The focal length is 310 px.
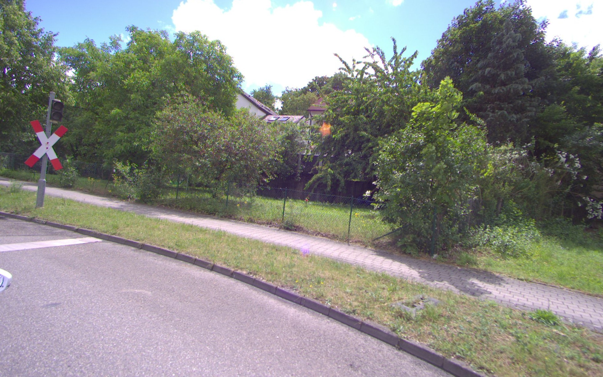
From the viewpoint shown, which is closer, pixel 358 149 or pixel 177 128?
pixel 177 128

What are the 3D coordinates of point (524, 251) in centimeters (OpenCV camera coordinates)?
(629, 149, 878)

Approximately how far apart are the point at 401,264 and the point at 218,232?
4.44 meters

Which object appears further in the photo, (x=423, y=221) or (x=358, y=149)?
(x=358, y=149)

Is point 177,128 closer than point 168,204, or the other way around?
point 177,128

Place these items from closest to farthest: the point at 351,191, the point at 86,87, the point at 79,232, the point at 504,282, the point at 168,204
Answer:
1. the point at 504,282
2. the point at 79,232
3. the point at 168,204
4. the point at 86,87
5. the point at 351,191

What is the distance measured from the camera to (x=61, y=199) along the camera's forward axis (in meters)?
10.4

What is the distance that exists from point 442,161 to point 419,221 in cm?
164

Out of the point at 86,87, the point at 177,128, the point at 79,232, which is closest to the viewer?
the point at 79,232

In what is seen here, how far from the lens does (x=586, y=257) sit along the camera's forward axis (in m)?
9.49

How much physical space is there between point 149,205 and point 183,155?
7.56 feet

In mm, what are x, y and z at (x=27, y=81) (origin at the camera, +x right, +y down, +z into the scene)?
(-9599, -3871, 10787)

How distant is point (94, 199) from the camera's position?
11.8 meters

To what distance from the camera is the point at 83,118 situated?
2144 cm

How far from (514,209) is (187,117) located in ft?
43.2

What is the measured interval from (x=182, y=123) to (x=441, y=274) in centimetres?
1021

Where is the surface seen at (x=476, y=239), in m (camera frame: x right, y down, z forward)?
(5.21, 1.22, 9.28)

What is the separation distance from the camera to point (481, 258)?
27.1 ft

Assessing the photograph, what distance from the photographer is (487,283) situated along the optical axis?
6.12 m

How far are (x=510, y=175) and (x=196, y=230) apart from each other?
1239 cm

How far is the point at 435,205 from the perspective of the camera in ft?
32.6

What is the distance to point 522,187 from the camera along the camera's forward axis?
12612mm

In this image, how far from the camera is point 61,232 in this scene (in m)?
7.01
